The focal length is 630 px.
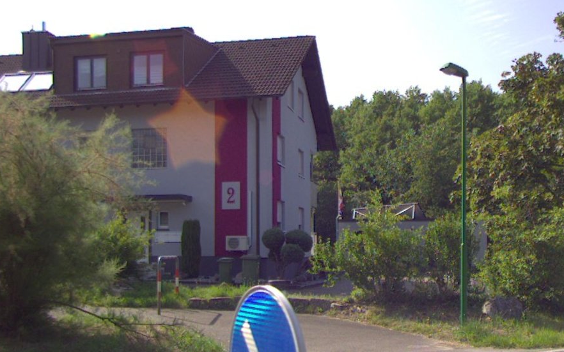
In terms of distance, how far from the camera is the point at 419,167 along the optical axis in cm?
5094

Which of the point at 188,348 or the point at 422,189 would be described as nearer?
the point at 188,348

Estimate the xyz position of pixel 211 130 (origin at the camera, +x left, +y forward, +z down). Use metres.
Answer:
(2.66, 24.84, -1.67)

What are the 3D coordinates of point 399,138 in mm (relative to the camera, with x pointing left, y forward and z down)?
(-10338, 54914, -3114)

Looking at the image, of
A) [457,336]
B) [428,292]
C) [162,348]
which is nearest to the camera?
[162,348]

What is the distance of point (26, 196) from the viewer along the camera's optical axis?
841 cm

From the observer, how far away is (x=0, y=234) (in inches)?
327

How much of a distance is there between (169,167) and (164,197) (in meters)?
1.19

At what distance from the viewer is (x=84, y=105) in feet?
85.9

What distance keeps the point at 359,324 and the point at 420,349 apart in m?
2.69

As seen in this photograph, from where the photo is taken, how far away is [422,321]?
1160cm

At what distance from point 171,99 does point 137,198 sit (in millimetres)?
16703

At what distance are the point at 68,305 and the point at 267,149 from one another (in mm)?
14975

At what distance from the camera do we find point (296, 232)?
2179 cm

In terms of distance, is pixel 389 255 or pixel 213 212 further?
pixel 213 212

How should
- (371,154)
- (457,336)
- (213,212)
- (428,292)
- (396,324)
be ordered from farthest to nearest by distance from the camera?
1. (371,154)
2. (213,212)
3. (428,292)
4. (396,324)
5. (457,336)

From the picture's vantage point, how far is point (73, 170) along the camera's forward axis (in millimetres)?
8042

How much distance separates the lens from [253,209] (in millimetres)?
24130

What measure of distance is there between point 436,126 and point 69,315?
47.9 meters

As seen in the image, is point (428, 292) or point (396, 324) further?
point (428, 292)

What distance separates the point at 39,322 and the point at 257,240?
47.5 ft

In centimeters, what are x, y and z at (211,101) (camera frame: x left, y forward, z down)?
(265, 2496, -273)

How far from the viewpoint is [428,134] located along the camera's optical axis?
1997 inches
